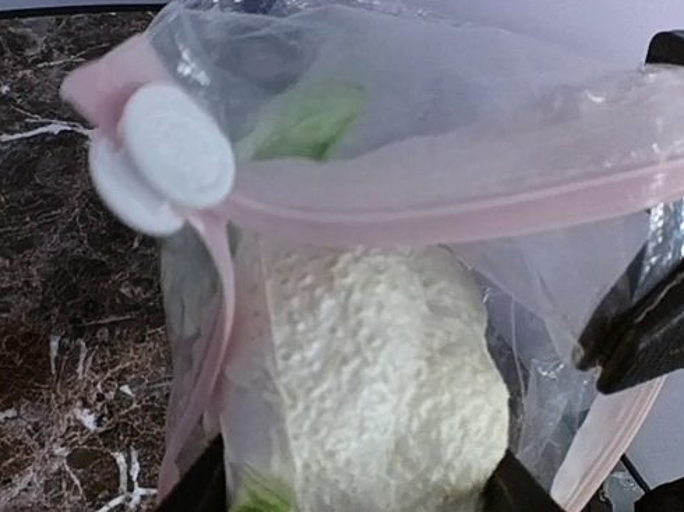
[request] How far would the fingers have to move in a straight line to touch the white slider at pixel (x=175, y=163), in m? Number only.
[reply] 0.069
